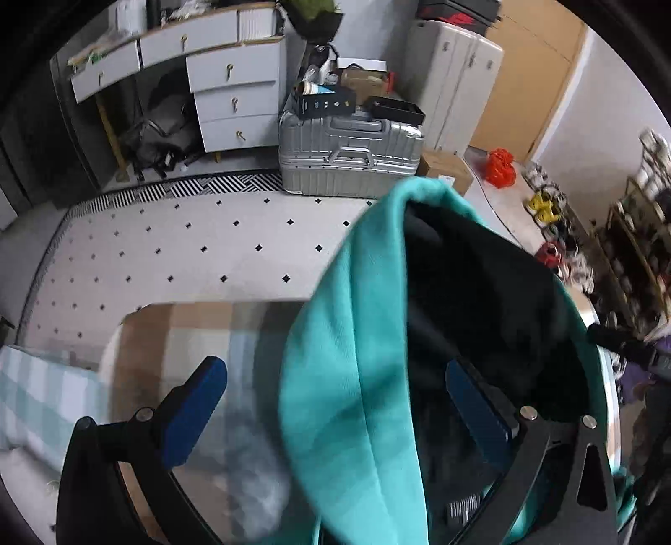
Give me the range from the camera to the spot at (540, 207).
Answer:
38.1 in.
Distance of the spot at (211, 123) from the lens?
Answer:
32.1 in.
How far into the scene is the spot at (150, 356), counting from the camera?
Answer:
6.2 in.
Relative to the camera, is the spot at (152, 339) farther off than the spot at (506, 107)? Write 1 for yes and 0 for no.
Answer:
0
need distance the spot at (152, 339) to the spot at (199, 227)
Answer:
28.9 in.
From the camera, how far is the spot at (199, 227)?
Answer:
30.7 in.
